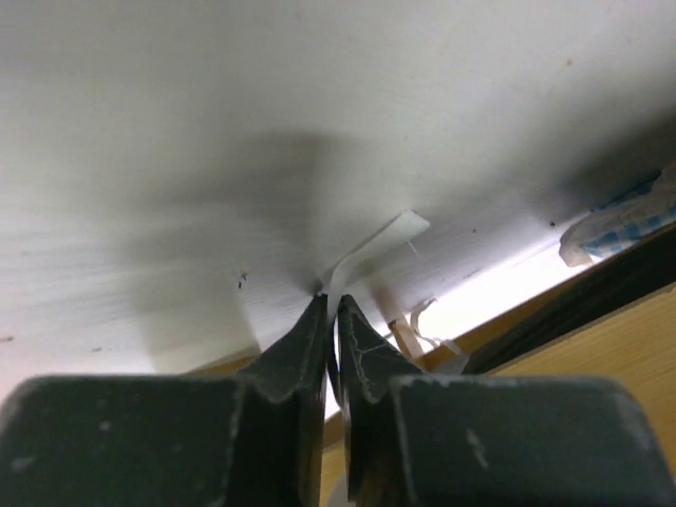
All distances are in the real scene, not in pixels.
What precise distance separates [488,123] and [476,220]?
83 millimetres

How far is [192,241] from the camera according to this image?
0.064 meters

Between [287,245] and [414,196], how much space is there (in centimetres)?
3.2

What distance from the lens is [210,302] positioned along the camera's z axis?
9.7cm

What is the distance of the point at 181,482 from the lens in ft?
0.095

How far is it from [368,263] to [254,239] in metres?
0.065

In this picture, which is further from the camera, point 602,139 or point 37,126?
point 602,139

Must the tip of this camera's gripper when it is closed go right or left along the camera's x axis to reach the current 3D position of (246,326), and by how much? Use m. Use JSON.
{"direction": "left", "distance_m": 0.029}

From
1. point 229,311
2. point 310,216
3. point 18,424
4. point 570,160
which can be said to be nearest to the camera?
point 18,424

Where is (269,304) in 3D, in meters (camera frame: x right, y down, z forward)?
(-0.021, 0.015, 0.125)

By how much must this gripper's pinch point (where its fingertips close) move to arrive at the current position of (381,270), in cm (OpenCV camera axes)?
(1.8, -1.1, 0.6)

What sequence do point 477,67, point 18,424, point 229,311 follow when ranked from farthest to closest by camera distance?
point 229,311 > point 477,67 > point 18,424

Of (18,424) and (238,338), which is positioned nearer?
(18,424)

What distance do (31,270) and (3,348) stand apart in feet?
0.080

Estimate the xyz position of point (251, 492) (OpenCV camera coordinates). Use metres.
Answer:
(-0.007, 0.020, 0.034)

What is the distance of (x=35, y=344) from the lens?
69 mm

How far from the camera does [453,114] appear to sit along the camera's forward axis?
2.64 inches

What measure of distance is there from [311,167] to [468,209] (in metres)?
0.085

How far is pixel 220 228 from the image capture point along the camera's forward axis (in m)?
0.065

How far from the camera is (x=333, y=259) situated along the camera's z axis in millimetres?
112

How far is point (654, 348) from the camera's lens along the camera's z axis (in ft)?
0.364

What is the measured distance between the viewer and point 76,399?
0.033 m

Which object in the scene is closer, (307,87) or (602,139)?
(307,87)

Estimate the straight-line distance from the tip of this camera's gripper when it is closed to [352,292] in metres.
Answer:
0.014

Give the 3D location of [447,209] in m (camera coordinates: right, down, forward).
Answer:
(0.032, -0.013, 0.120)

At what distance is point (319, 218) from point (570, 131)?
0.073 metres
